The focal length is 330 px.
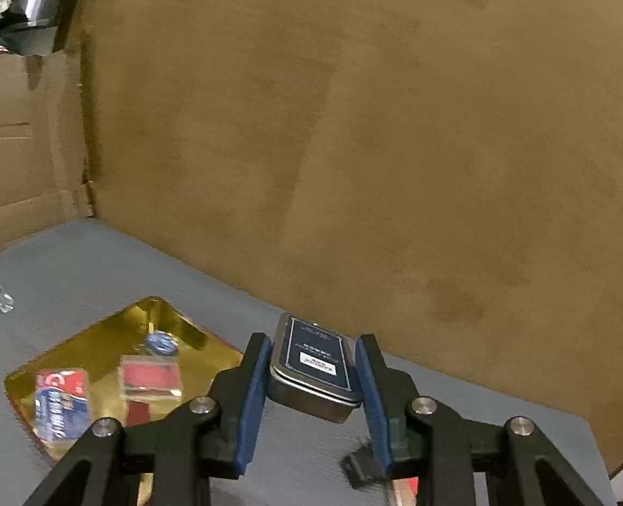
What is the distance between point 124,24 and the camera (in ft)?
1.269

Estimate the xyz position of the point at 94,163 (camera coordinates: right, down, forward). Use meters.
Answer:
(-0.408, -0.167, 0.506)

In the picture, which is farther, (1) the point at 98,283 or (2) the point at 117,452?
(1) the point at 98,283

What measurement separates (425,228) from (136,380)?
15.58 inches

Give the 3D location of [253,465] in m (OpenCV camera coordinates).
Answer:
(-0.059, 0.216, 0.283)

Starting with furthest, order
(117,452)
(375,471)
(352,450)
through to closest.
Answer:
(352,450), (375,471), (117,452)

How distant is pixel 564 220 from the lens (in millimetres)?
361

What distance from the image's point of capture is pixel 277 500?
0.833 feet

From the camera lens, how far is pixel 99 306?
37.9 cm

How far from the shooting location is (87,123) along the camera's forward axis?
1.561 ft

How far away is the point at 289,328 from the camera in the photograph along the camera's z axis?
0.118m

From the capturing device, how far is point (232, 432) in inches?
2.72

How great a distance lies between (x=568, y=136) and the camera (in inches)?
12.50

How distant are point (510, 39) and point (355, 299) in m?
0.428

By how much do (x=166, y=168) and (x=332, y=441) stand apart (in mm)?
454

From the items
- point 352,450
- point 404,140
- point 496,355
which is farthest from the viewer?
point 496,355

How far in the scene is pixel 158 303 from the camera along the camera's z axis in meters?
0.373

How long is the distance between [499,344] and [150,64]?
711 mm

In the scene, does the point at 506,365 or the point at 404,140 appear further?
the point at 506,365

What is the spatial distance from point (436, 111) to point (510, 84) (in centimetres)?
10.9

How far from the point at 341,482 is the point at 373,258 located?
29.4cm

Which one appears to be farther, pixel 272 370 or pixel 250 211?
pixel 250 211

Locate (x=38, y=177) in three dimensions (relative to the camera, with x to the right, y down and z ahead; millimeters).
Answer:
(-529, -145, 465)
